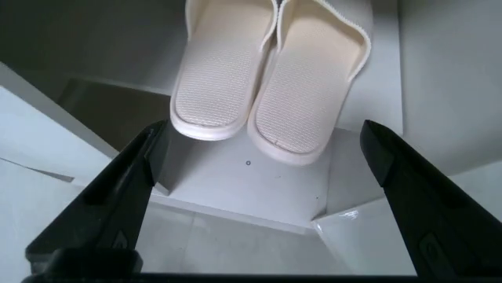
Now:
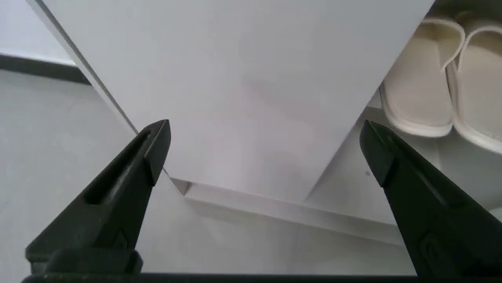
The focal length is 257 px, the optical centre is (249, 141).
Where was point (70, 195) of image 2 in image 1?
out of view
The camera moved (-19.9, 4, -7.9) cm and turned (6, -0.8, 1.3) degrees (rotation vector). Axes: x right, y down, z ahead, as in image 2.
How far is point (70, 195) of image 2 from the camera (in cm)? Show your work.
In image 1: out of view, so can't triangulate
Depth ≈ 58.7 cm
